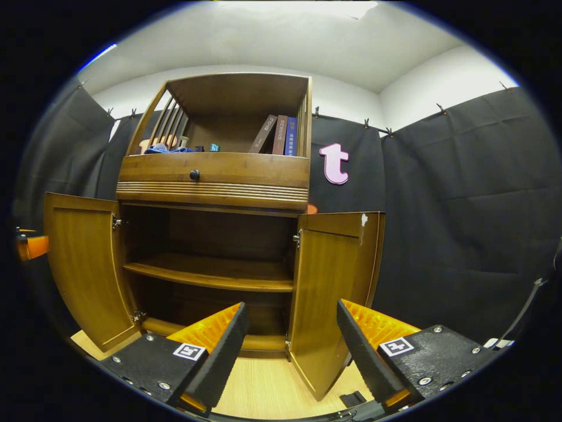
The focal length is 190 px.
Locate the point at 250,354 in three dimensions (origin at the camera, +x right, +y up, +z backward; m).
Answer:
(-0.112, -0.555, -0.449)

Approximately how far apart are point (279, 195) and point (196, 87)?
668mm

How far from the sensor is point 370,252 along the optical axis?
0.189 meters

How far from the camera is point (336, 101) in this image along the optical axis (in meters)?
1.686

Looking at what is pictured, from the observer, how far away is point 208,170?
1.443 ft

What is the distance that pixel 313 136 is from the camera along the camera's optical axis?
1.080 m

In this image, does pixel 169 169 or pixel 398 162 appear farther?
pixel 398 162

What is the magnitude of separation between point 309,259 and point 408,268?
859mm

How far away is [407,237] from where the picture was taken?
90.9 centimetres

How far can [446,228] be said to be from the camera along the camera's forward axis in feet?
2.106

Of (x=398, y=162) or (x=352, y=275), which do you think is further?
(x=398, y=162)

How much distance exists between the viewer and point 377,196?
108.1 centimetres

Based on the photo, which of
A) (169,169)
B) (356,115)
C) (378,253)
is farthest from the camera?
(356,115)

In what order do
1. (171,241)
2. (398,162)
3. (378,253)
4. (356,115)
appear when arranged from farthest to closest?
1. (356,115)
2. (398,162)
3. (171,241)
4. (378,253)

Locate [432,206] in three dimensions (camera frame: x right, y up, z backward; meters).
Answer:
(0.810, 0.038, -0.754)

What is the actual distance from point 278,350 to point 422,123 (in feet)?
5.105

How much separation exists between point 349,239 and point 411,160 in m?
1.110

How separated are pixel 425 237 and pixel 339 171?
672 millimetres

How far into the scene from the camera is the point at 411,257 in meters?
0.845

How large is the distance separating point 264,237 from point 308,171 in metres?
0.476

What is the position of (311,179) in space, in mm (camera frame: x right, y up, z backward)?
(171, 207, -1040)

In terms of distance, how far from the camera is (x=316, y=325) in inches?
11.83

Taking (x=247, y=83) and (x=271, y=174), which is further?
(x=247, y=83)
